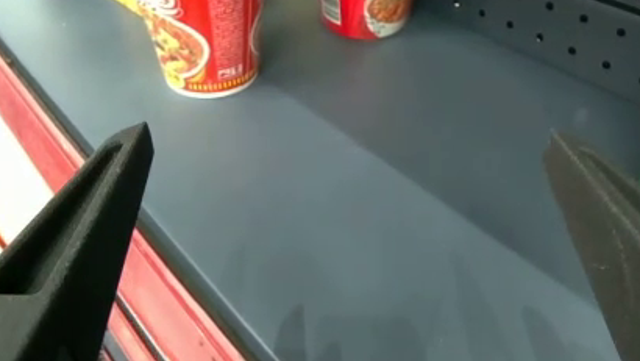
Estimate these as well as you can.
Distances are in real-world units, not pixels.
The Euclidean distance from pixel (x=55, y=122) to pixel (x=376, y=178) measures 20.9 cm.
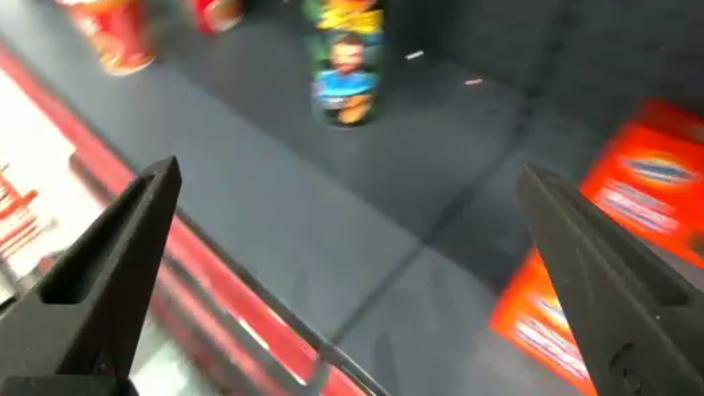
The Euclidean distance from pixel (x=223, y=44) to pixel (x=612, y=297) measures 55.8 cm.
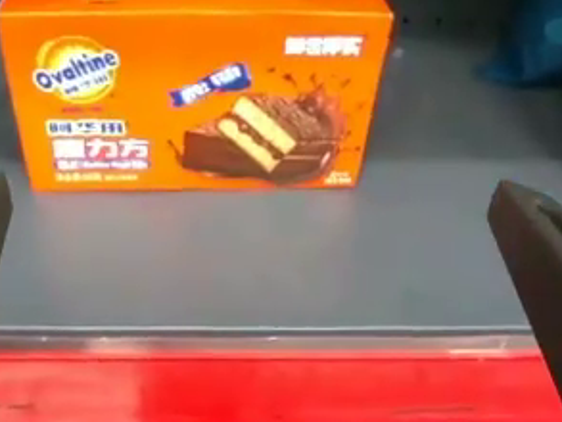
The Euclidean distance from pixel (x=10, y=317) to pixel (x=561, y=346) measures 22.4 cm.
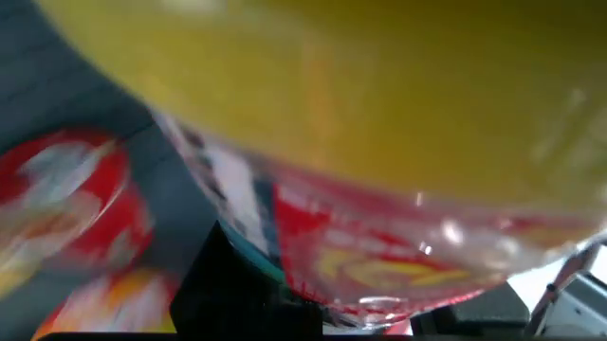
The Euclidean distance from pixel (x=96, y=81) to pixel (x=137, y=292) measures 17.6 cm.
